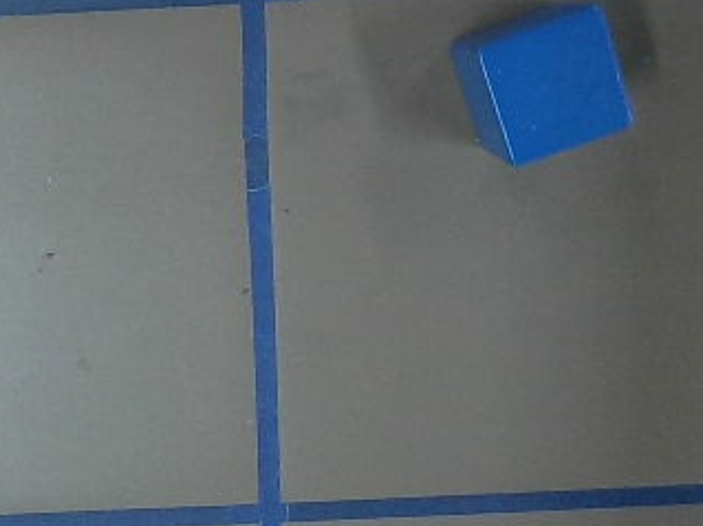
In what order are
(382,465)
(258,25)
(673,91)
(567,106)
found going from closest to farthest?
(567,106) → (258,25) → (673,91) → (382,465)

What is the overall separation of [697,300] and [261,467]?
0.694 ft

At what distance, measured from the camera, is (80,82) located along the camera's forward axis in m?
0.422

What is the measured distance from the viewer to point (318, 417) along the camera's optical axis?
0.473m

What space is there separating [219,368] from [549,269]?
0.154 m

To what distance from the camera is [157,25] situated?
16.53 inches

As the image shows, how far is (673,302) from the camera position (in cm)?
47.8

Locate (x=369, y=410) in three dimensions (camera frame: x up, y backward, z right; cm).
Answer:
(-6.8, -47.6, 0.8)

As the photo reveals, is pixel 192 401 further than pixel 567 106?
Yes

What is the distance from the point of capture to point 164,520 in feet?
1.570

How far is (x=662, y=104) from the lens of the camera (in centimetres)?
45.4

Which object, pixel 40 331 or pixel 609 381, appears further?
pixel 609 381

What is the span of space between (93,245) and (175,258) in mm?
37

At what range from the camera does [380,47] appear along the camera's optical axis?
0.433 m

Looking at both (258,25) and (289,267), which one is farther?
(289,267)

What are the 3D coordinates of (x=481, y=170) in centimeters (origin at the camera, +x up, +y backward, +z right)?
(4.1, -45.2, 5.6)

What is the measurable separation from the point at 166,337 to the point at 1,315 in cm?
7.5

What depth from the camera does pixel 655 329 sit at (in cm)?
48.1

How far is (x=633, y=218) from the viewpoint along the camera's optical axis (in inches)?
18.33

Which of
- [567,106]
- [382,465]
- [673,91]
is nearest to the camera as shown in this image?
[567,106]

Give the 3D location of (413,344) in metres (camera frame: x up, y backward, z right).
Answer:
(-0.037, -0.470, 0.027)

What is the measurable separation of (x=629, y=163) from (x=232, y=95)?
17.5 cm

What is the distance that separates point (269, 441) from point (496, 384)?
107mm
